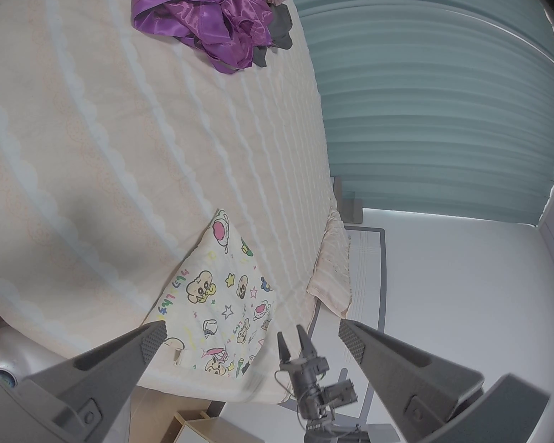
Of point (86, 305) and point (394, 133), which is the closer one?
point (86, 305)

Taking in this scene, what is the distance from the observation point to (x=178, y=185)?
0.686 ft

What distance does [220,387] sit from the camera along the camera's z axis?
0.949ft

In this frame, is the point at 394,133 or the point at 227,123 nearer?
the point at 227,123

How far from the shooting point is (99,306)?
0.117m

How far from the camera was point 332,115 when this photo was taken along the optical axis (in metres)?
1.355

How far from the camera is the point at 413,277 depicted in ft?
3.816

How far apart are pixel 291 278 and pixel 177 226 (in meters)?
0.498

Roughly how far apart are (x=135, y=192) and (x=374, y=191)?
1914 mm

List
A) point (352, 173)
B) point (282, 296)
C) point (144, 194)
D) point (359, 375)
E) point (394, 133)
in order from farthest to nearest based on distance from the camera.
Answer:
point (352, 173) > point (394, 133) > point (359, 375) > point (282, 296) > point (144, 194)

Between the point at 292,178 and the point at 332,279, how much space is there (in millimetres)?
656

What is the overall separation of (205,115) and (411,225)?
187.6cm

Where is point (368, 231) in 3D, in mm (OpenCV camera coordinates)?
(827, 82, 1597)

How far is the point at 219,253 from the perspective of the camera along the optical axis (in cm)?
25.2

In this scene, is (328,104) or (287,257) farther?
(328,104)

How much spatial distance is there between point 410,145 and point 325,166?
2.648 feet

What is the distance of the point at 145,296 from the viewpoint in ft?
0.542

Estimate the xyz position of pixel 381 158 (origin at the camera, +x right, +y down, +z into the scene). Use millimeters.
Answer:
(895, -539, 1460)

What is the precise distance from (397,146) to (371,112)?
0.344 meters

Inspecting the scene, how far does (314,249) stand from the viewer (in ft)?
3.064

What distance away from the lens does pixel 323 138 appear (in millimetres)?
1143

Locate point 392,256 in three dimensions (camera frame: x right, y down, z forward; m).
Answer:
(0.925, 0.260, 1.348)

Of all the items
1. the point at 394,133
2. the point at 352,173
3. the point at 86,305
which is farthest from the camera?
the point at 352,173
